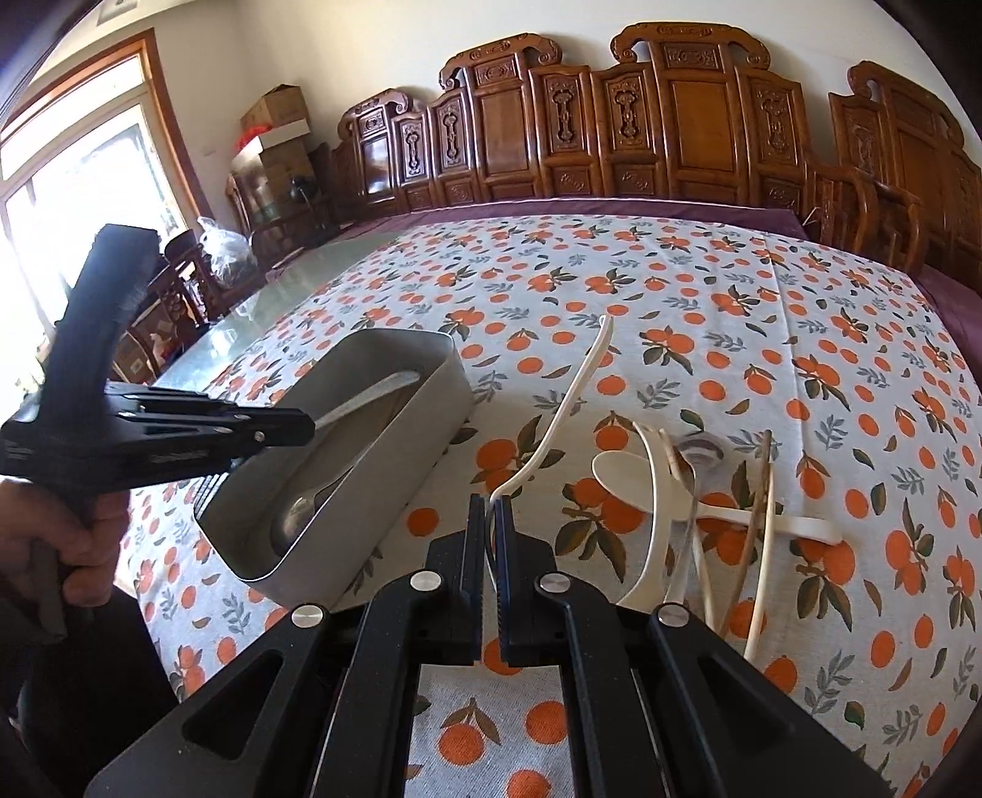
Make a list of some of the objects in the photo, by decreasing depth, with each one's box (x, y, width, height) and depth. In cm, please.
- carved wooden chair: [226, 174, 109, 99]; 150.3 cm
- clear plastic bag: [198, 217, 61, 72]; 147.9 cm
- cardboard box: [232, 120, 83, 105]; 137.5 cm
- carved wooden chair: [164, 230, 102, 93]; 127.4 cm
- metal spoon: [270, 371, 150, 185]; 23.8 cm
- metal spoon: [666, 432, 58, 186]; 20.4 cm
- wooden chopstick: [659, 429, 57, 200]; 16.7 cm
- wooden chopstick: [717, 430, 56, 207]; 16.6 cm
- wooden chopstick: [744, 470, 32, 194]; 14.4 cm

